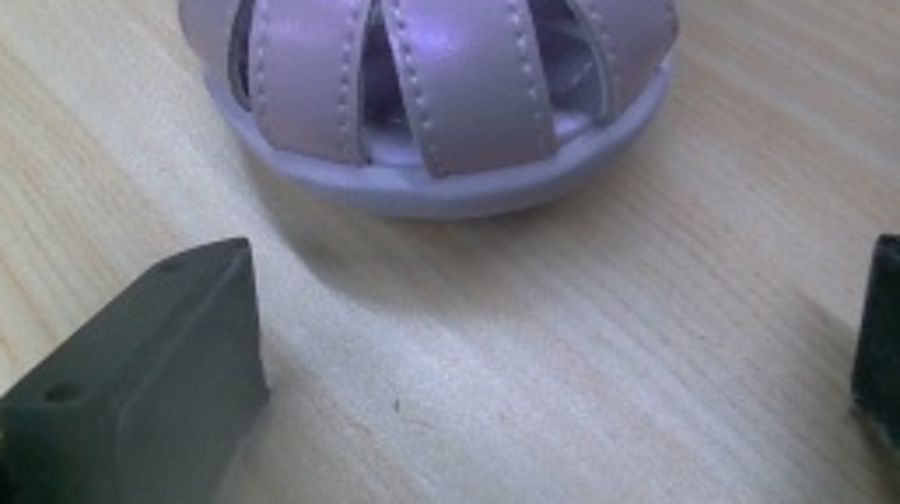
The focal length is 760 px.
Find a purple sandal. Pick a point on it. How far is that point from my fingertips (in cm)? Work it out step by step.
Where the fingertips would meet: pixel (552, 278), depth ≈ 11.2 cm
Purple sandal: pixel (428, 19), depth ≈ 8.6 cm
Ahead = object depth − fingertip depth = 8.6 − 11.2 = -2.6 cm
Right of the fingertips ≈ -1.6 cm
Down from the fingertips ≈ -3.1 cm
Distance = √(ahead² + right² + down²) = √((-2.6)² + (-1.6)² + (-3.1)²) = 4.4 cm
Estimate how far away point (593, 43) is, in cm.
9.1
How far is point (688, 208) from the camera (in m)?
0.12
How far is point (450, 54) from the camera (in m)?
0.09
